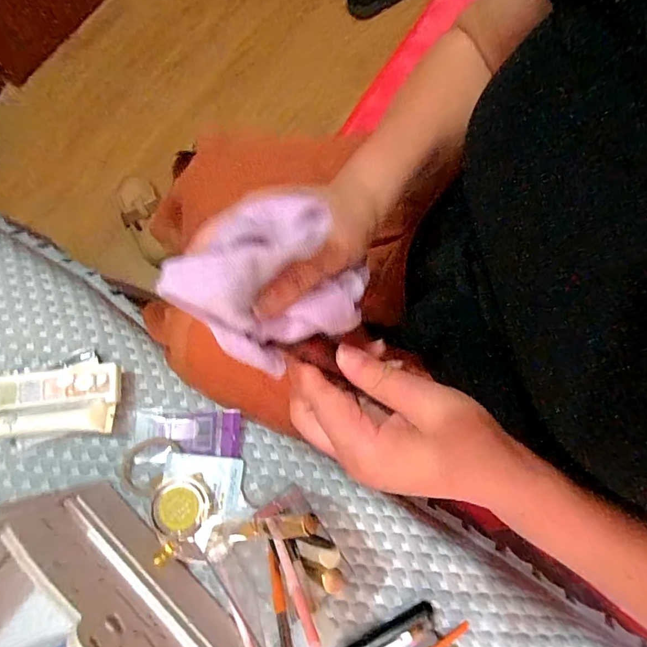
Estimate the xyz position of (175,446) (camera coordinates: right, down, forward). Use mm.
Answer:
(-136, 113, 368)

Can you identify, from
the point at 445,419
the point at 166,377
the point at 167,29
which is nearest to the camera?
the point at 445,419

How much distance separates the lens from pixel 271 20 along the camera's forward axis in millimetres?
1144

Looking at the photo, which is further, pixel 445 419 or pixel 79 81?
pixel 79 81

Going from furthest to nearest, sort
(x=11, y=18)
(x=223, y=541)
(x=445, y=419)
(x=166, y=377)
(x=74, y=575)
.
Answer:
(x=11, y=18) → (x=166, y=377) → (x=223, y=541) → (x=74, y=575) → (x=445, y=419)

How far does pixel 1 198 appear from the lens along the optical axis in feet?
2.978

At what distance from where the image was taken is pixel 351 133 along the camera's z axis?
1.071 meters

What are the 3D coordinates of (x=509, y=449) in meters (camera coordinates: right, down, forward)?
(0.098, 0.067, 0.216)

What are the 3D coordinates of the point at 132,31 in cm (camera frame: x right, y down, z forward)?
(-49.0, -75.1, 102.0)

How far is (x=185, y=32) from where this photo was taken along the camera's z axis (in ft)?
3.827

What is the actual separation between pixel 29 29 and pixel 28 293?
101.3 cm

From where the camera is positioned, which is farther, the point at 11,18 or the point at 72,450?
the point at 11,18

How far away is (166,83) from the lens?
1.075m

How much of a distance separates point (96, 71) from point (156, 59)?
0.497 ft

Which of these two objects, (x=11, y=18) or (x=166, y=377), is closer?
(x=166, y=377)

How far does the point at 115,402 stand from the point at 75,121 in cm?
96.6

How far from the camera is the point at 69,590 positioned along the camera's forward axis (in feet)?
0.820

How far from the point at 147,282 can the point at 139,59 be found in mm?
582

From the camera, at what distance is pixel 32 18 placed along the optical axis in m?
0.987

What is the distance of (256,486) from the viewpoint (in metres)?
0.375

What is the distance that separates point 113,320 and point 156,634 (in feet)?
0.923

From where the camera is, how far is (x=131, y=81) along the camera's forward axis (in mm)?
1030

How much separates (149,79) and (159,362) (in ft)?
3.225
